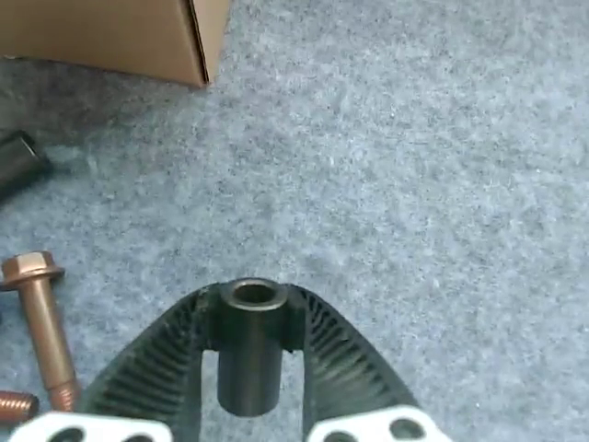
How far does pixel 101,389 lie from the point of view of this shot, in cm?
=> Approximately 8.0 cm.
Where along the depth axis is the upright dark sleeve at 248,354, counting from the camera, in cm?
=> Approximately 10.8 cm.
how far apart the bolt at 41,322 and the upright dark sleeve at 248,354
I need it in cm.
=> Approximately 7.5 cm.
